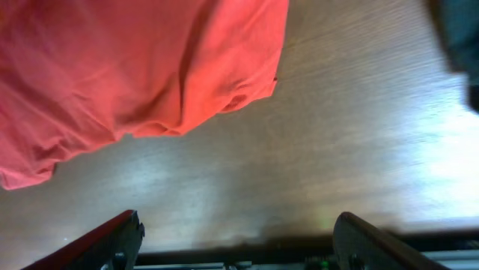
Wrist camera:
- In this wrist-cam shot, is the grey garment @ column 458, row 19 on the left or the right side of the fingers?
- right
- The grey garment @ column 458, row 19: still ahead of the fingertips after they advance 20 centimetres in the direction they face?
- no
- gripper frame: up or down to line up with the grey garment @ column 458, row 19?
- up
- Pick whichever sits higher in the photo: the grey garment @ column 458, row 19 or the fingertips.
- the grey garment @ column 458, row 19
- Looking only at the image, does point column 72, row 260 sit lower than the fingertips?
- yes
